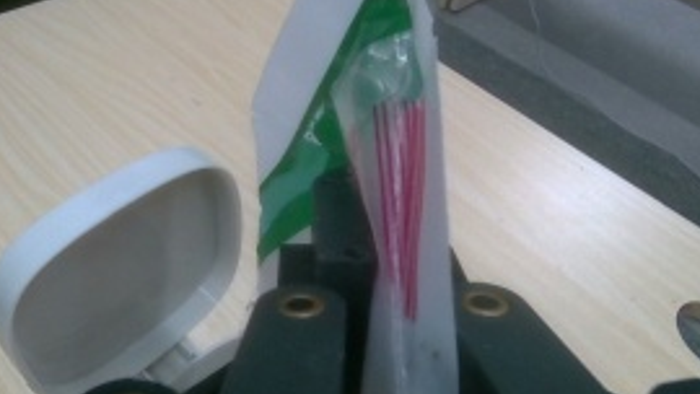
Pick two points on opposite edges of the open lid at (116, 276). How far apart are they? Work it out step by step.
Physical size ≈ 7.3 cm
Edges: (5, 351), (236, 197)
Size in pixels = √((236 − 5)² + (351 − 197)²) = 278 px
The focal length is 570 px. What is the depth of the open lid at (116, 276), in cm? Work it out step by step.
Depth = focal length × physical size ÷ size in pixels = 570 × 7.3 ÷ 278 = 15.0 cm
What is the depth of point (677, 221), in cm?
40.8
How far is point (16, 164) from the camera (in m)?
0.37
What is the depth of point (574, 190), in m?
0.41
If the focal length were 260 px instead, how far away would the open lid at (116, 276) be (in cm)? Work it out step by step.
Depth = focal length × physical size ÷ size in pixels = 260 × 7.3 ÷ 278 = 6.8 cm
